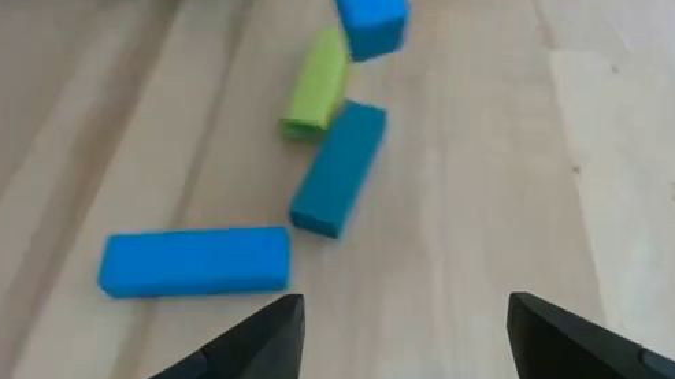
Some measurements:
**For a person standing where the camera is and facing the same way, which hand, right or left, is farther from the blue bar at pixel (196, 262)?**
right

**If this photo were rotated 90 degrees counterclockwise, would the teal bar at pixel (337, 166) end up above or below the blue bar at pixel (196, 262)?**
above

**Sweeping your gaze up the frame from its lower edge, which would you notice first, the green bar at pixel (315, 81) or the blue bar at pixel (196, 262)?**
the blue bar

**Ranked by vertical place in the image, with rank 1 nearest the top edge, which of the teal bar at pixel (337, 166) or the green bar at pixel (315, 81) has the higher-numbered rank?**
the teal bar

